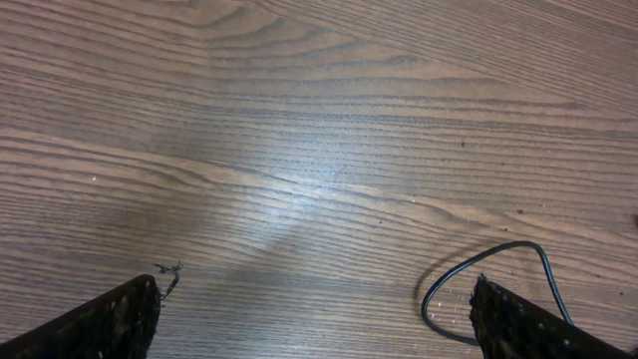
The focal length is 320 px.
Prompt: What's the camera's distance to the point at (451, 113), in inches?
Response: 11.0 in.

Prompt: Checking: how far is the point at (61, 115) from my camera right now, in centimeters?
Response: 20.8 cm.

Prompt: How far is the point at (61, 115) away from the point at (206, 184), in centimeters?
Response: 10.2 cm.

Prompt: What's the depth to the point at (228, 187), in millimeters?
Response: 230 mm.

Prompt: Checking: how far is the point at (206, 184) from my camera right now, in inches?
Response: 8.9 in.

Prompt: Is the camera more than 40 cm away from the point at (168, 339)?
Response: Nope.

